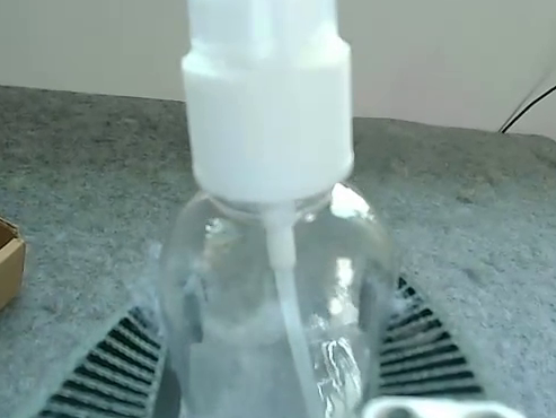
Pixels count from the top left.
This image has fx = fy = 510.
the point at (426, 85) depth estimate = 55.9 cm.
camera depth of the point at (421, 144) = 54.9 cm.
the point at (461, 282) depth = 40.1 cm.
depth at the point at (519, 113) = 64.9 cm.
